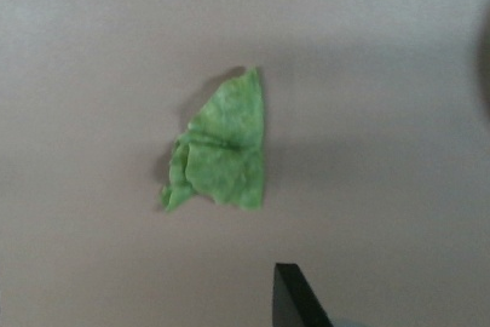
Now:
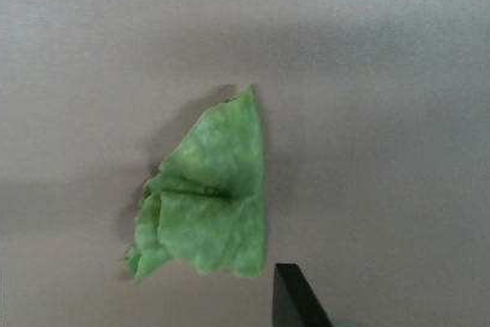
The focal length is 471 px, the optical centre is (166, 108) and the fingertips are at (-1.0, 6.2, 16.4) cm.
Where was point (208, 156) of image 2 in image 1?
[224, 116]
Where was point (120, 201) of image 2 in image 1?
[156, 152]
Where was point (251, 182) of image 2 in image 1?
[254, 136]
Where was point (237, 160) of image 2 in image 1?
[245, 120]
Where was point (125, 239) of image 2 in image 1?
[160, 179]
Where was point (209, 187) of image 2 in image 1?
[223, 140]
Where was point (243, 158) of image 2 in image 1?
[249, 119]
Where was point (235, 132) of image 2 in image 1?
[243, 100]
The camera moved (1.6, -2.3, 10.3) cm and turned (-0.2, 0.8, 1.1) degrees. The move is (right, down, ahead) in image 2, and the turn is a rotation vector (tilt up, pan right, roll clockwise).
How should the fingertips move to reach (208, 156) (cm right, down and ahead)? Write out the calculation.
In image 1: (224, 116)
Lens distortion: small
Corrected for the turn = (224, 116) rotated by (0.2, -0.8, -1.1) degrees = (217, 113)
Disparity in y = 113 - 156 = -43 px
Pixels from centre = 113 - 108 = 5 px
Depth = (focal length × move down - pixels from centre × move ahead) / disparity = (471 × (-2.3) - 5 × 10.3) / (-43) = (-1083.3 - 51.5) / (-43) = -1134.8 / (-43) = 26.4 cm
Right of the camera = (x - centre x) × depth / focal length = (208 - 166) × 26.4 / 471 = 2.4 cm
Down from the camera = (y - centre y) × depth / focal length = (156 - 108) × 26.4 / 471 = 2.7 cm
From the fingertips = (right, down, depth) - fingertips = (2.4, 2.7, 26.4) - (-1.0, 6.2, 16.4) = (3.4, -3.5, 10.0) cm
Is that point where the fingertips would close? no
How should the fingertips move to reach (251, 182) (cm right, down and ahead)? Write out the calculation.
In image 1: (254, 136)
Lens distortion: small
Corrected for the turn = (254, 136) rotated by (0.2, -0.8, -1.1) degrees = (248, 133)
Disparity in y = 133 - 182 = -49 px
Pixels from centre = 133 - 108 = 25 px
Depth = (focal length × move down - pixels from centre × move ahead) / disparity = (471 × (-2.3) - 25 × 10.3) / (-49) = (-1083.3 - 257.5) / (-49) = -1340.8 / (-49) = 27.4 cm
Right of the camera = (x - centre x) × depth / focal length = (251 - 166) × 27.4 / 471 = 4.9 cm
Down from the camera = (y - centre y) × depth / focal length = (182 - 108) × 27.4 / 471 = 4.3 cm
From the fingertips = (right, down, depth) - fingertips = (4.9, 4.3, 27.4) - (-1.0, 6.2, 16.4) = (5.9, -1.9, 11.0) cm
Is that point where the fingertips would close? no
